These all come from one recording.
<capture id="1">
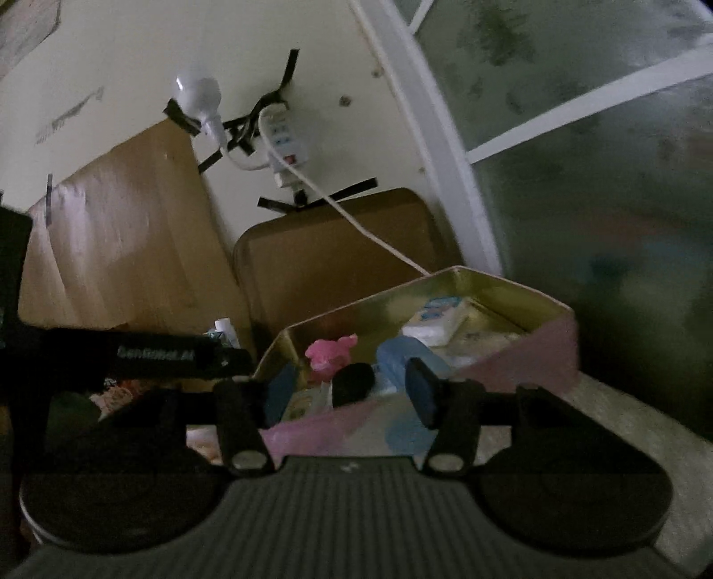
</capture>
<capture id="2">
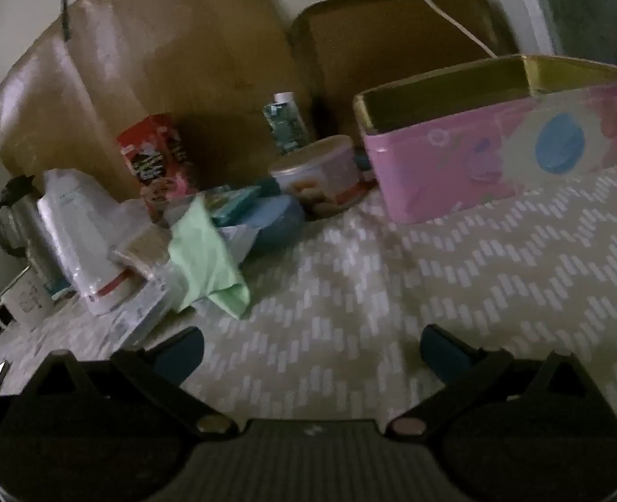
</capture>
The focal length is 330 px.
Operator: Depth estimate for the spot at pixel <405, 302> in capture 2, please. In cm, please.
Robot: The spot at pixel <405, 302> in capture 2 lies at roughly 16.0 cm from the camera.
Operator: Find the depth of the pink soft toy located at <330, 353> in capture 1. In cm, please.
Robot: The distance between the lens and the pink soft toy located at <330, 353> in capture 1 is 36.8 cm.
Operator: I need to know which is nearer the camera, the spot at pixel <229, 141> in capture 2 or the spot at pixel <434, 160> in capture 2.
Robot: The spot at pixel <229, 141> in capture 2 and the spot at pixel <434, 160> in capture 2 differ in depth, and the closer of them is the spot at pixel <434, 160> in capture 2.
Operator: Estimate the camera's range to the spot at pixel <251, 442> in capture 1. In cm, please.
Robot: Seen from the camera, the spot at pixel <251, 442> in capture 1 lies at a depth of 6.3 cm.
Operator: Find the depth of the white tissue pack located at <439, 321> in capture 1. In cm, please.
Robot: The distance between the lens and the white tissue pack located at <439, 321> in capture 1 is 36.1 cm.
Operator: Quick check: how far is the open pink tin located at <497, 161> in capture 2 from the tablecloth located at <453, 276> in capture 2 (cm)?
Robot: The estimated distance from the tablecloth located at <453, 276> in capture 2 to the open pink tin located at <497, 161> in capture 2 is 8.6 cm.
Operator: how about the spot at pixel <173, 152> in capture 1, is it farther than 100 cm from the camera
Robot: no
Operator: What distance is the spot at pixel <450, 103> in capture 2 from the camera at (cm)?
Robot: The distance from the camera to the spot at pixel <450, 103> in capture 2 is 37.8 cm.
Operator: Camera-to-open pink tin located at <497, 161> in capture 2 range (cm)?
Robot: The image puts the open pink tin located at <497, 161> in capture 2 at a depth of 18.0 cm.
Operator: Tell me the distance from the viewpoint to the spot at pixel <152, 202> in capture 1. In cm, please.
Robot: The spot at pixel <152, 202> in capture 1 lies at roughly 48.8 cm from the camera.
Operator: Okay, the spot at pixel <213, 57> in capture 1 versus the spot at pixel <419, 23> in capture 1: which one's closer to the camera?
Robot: Weighing the spot at pixel <213, 57> in capture 1 against the spot at pixel <419, 23> in capture 1 for camera distance, the nearer is the spot at pixel <419, 23> in capture 1.
